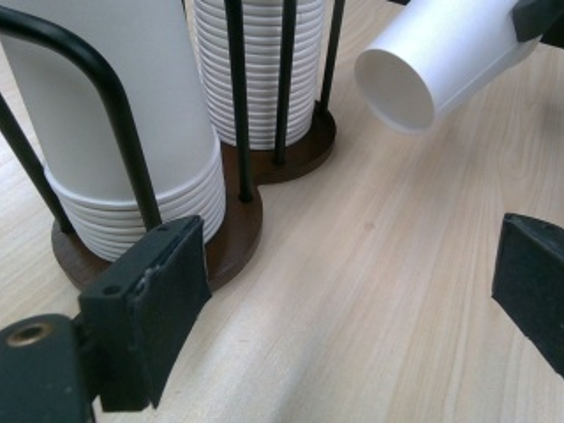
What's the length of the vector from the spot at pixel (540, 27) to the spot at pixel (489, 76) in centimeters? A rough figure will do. around 3 centimeters
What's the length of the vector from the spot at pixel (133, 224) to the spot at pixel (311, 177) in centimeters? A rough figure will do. around 12 centimeters
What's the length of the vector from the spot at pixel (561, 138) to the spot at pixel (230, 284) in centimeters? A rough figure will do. around 30 centimeters
